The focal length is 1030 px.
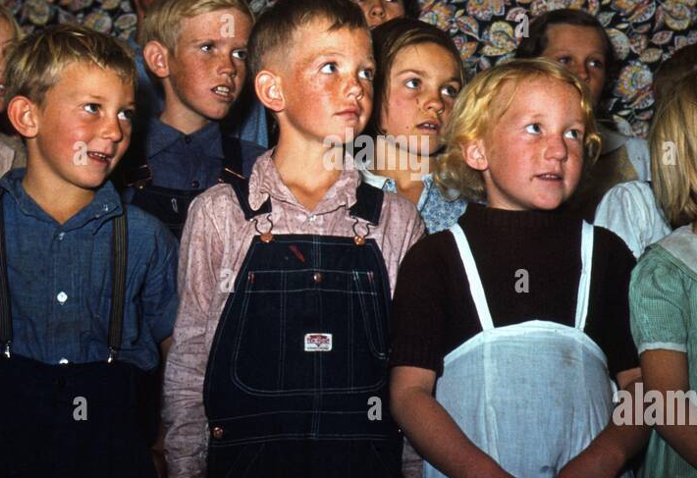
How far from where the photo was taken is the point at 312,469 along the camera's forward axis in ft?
6.92

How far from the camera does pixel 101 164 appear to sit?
2337 millimetres

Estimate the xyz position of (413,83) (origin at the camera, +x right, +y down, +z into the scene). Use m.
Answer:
(0.18, -0.43, 2.79)

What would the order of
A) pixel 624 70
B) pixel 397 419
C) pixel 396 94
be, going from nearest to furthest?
1. pixel 397 419
2. pixel 396 94
3. pixel 624 70

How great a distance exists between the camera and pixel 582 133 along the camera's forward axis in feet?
7.25

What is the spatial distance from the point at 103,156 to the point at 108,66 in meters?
0.23

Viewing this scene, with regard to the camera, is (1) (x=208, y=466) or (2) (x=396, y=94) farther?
(2) (x=396, y=94)

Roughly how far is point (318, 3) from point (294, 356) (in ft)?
2.85

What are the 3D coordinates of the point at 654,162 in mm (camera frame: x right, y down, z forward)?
(696, -174, 2311)

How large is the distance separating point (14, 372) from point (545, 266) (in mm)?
1138

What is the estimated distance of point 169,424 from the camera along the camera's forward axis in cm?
223

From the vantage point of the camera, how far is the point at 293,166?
2357 mm

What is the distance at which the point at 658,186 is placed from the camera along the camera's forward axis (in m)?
2.32

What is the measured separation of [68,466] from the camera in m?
2.16

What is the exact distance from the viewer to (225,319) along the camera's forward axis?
7.18ft

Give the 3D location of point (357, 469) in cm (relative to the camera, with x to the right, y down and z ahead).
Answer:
(2, 47, 212)

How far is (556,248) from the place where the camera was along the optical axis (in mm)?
2136

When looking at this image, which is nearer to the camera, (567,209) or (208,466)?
(208,466)

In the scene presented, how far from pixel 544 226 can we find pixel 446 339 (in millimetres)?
319

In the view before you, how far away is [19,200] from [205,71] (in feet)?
2.70

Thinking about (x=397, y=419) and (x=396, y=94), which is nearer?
(x=397, y=419)

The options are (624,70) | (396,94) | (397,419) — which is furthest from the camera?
(624,70)

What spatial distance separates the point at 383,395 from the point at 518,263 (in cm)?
40
